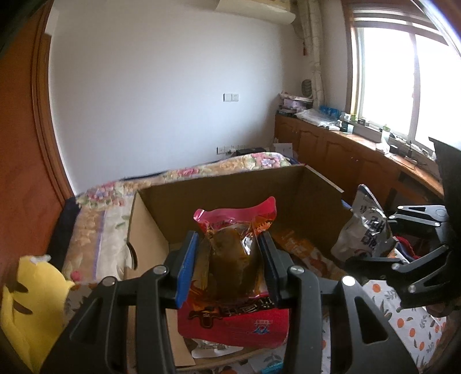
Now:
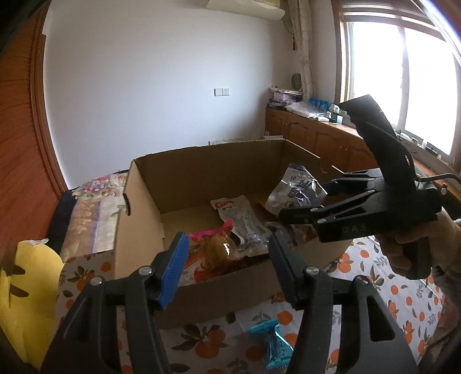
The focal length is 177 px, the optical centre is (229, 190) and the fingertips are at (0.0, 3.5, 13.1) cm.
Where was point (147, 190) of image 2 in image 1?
[154, 223]
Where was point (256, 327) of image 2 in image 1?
[268, 369]
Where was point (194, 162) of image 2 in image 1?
[204, 191]
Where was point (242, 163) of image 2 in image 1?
[257, 190]
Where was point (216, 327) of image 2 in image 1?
[228, 368]
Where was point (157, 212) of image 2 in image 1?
[165, 243]
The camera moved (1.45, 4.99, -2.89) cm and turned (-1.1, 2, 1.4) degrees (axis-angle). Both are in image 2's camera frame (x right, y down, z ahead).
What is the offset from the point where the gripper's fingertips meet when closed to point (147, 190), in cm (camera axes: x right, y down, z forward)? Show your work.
In image 1: (154, 223)
Lens distortion: too large to triangulate
Depth by eye ≈ 28.9 cm
Right of the camera ≈ -14.5 cm
Down from the camera ≈ 0.0 cm
Offset = (right, down, depth) - fingertips = (-14.5, 0.0, 28.9) - (0.0, 3.5, 13.1) = (-14.5, -3.5, 15.8) cm
Between the fingers? no
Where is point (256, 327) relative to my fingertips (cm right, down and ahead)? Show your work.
In image 1: (268, 369)
Lens distortion: too large to triangulate
Depth by eye ≈ 15.8 cm
Right of the camera ≈ 3.2 cm
Down from the camera ≈ 15.9 cm
Offset = (right, down, depth) - fingertips = (3.2, 15.9, 15.8) - (0.0, 3.5, 13.1) = (3.2, 12.4, 2.7) cm
Between the fingers? no
